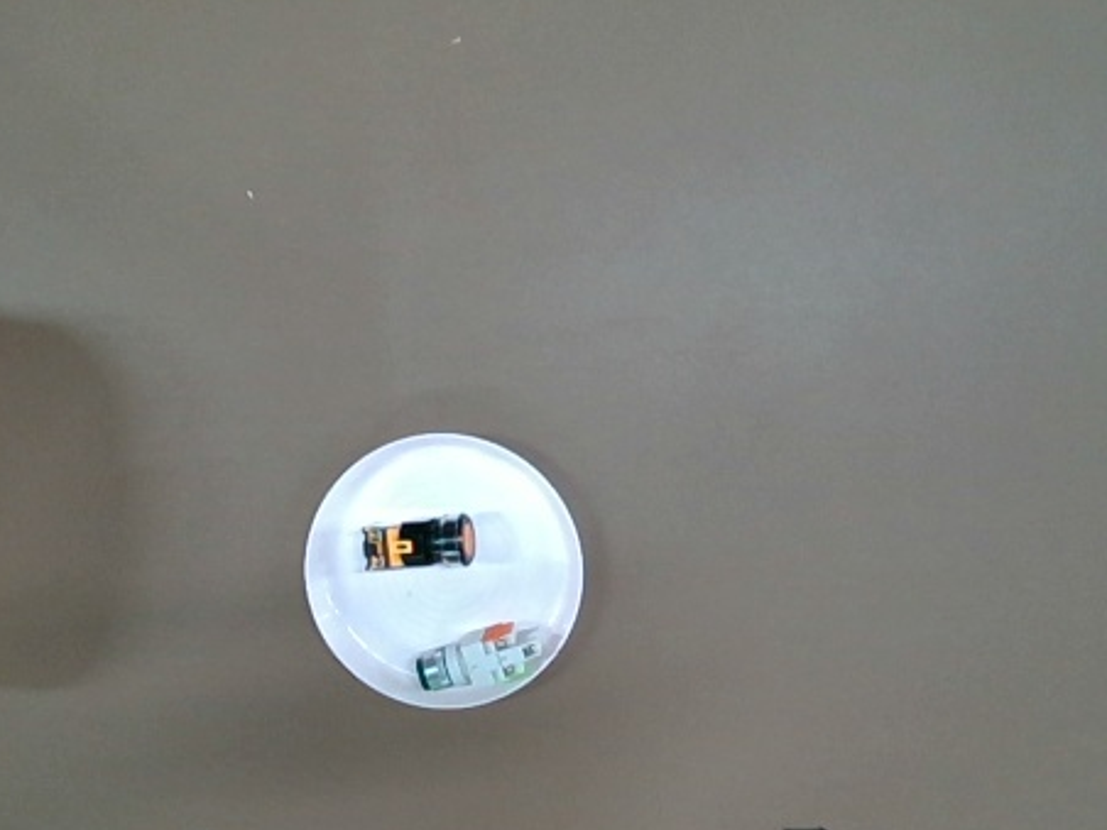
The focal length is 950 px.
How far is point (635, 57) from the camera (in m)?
0.605
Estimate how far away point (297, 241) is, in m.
0.624
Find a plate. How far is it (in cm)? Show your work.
Position in the image: (380, 618)
Edges: (304, 571), (581, 571)
Size in pixels = 581 - 304 = 277 px
True size ~ 18.4 cm
Distance = focal length * true size / size in pixels = 950 * 18.4 / 277 = 63.1 cm
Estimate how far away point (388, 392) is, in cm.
63.3
